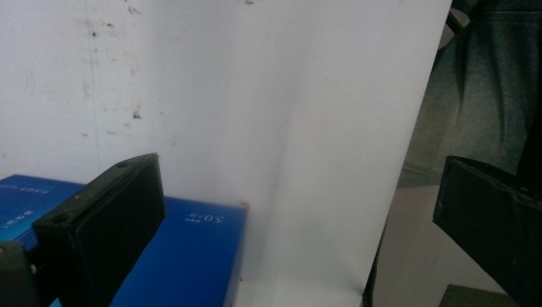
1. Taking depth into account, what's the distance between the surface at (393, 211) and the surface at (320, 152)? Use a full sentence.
A straight line from the surface at (393, 211) to the surface at (320, 152) would be 0.87 m long.
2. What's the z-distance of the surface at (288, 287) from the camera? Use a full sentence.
The surface at (288, 287) is at a depth of 0.32 m.
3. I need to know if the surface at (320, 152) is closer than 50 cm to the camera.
yes
